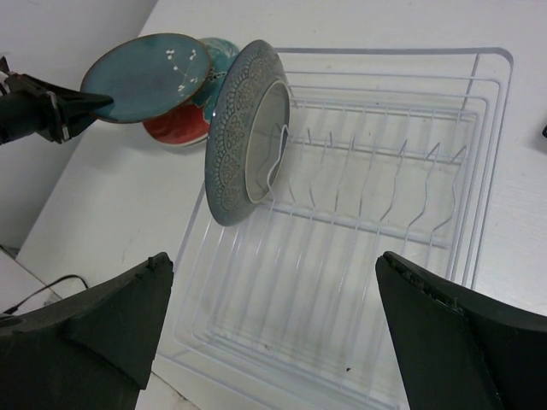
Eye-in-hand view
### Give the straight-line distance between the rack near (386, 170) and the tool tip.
About 0.341 m

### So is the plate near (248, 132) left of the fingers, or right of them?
Left

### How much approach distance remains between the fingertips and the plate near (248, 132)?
About 0.188 m

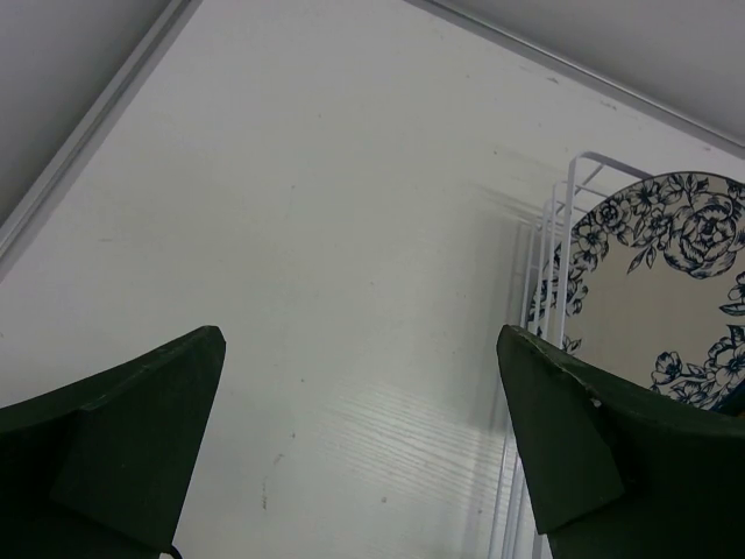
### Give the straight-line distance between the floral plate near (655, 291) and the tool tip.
About 0.284 m

